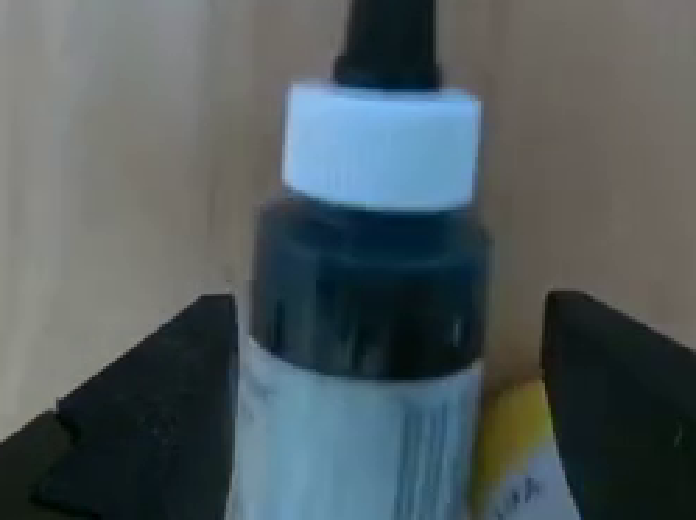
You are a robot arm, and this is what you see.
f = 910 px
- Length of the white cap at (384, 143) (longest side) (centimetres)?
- 2.6 centimetres end to end.
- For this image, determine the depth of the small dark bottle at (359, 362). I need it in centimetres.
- 12.1 centimetres.
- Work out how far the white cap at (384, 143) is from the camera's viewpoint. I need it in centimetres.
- Its depth is about 11.7 centimetres.
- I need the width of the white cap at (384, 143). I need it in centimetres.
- That'd be about 1.6 centimetres.
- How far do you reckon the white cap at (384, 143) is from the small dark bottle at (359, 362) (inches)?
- Just about 1.2 inches.
